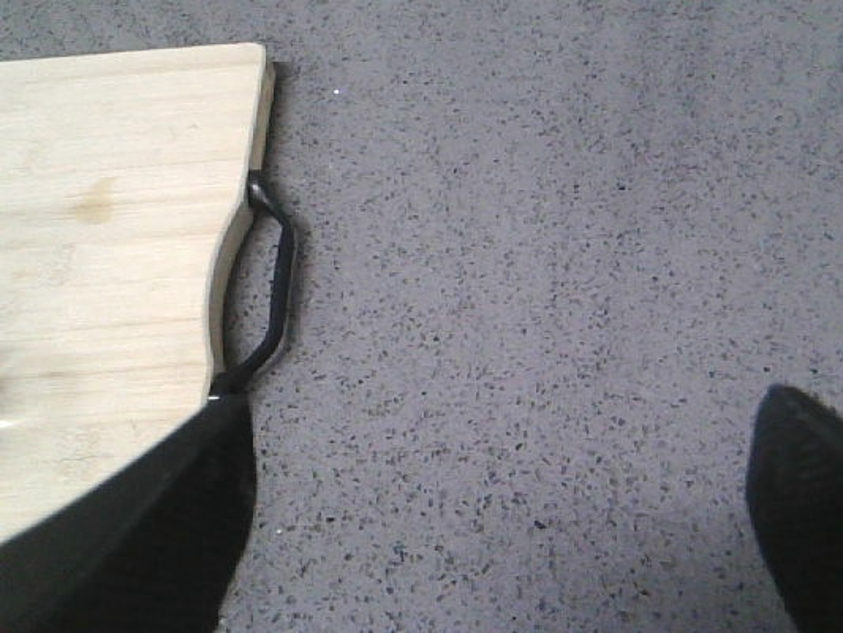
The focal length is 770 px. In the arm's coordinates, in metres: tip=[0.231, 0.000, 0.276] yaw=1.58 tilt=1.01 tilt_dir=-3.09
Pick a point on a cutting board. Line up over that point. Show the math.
Cutting board: at (132, 149)
Where the gripper would land: below the picture
Gap right in the picture ~ -0.178 m
Gap up in the picture ~ 0.203 m
Picture right, in the arm's axes = (cos(yaw), sin(yaw)) = (cos(1.58), sin(1.58)) = (-0.009, 1.000)
Picture up, in the arm's axes = (-sin(yaw), cos(yaw)) = (-1.000, -0.009)
Move = gap right * picture right + gap up * picture up = -0.178 * (-0.009, 1.000) + 0.203 * (-1.000, -0.009) = (-0.201, -0.180) m
Target = tip + move = (0.231, 0.000) + (-0.201, -0.180) = (0.030, -0.180) m
Length of the move = sqrt((-0.201)**2 + (-0.180)**2) = 0.270 m
Lined up before the move (within 0.02 m)? 0.270 >= 0.02, so no
